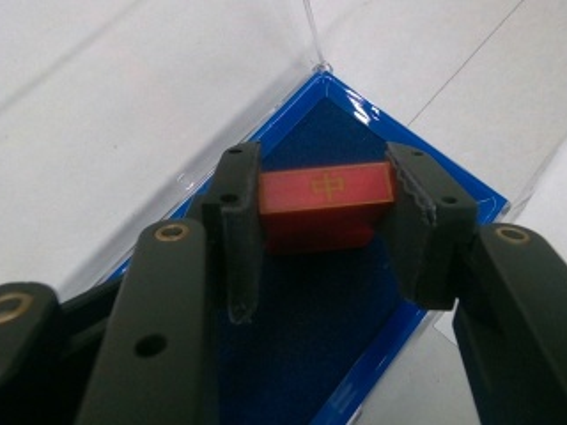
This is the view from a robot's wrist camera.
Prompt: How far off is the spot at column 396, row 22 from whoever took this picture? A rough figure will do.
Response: It's roughly 17 centimetres from the lens.

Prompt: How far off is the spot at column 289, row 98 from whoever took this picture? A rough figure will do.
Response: It's roughly 14 centimetres from the lens.

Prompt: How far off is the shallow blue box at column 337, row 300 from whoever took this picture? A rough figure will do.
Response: It's roughly 12 centimetres from the lens.

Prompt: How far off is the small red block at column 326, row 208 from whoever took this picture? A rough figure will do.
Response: It's roughly 10 centimetres from the lens.

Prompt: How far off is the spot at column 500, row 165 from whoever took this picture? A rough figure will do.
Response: It's roughly 15 centimetres from the lens.

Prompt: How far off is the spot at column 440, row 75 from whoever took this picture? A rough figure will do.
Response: It's roughly 16 centimetres from the lens.

